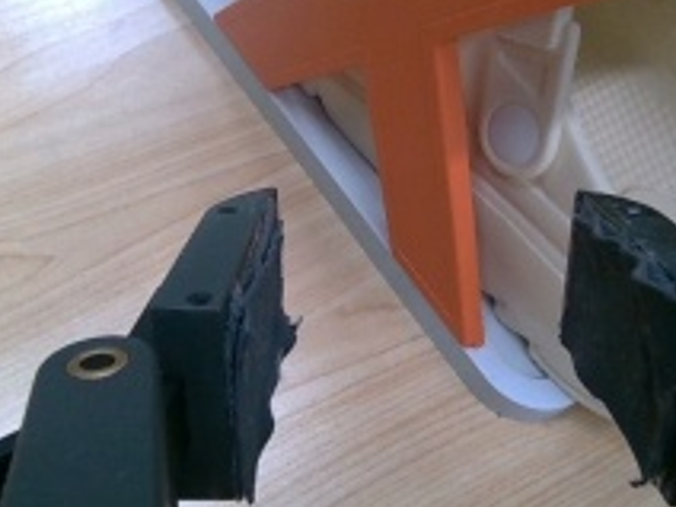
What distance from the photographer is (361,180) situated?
0.737ft

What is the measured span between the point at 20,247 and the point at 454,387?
13.5cm

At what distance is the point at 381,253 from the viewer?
218 mm

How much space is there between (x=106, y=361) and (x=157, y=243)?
14.2 centimetres

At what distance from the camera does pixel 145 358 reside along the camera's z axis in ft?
0.242

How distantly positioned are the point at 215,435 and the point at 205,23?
20.2 cm

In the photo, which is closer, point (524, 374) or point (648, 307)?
point (648, 307)

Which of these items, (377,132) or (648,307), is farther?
(377,132)

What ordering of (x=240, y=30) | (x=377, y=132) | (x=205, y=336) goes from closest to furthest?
(x=205, y=336) → (x=377, y=132) → (x=240, y=30)

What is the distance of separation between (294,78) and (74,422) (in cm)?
16.5

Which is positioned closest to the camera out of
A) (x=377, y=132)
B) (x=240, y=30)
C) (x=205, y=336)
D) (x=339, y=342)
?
(x=205, y=336)

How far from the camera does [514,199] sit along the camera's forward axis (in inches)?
7.20

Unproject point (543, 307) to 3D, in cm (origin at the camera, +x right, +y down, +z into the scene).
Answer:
(5.6, 1.5, 18.9)

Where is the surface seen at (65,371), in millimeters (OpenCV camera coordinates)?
(-28, 12, 73)

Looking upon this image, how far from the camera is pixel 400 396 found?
8.06 inches

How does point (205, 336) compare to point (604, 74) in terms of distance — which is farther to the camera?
point (604, 74)

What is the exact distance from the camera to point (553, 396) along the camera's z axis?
0.660 ft

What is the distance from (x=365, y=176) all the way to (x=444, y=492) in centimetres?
9.9

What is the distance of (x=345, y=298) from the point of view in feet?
0.711

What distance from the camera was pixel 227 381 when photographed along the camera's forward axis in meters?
0.080

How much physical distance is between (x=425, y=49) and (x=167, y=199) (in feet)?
0.337

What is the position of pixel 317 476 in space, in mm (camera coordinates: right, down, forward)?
(-6, 61, 190)

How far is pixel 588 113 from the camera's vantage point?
21.6 centimetres
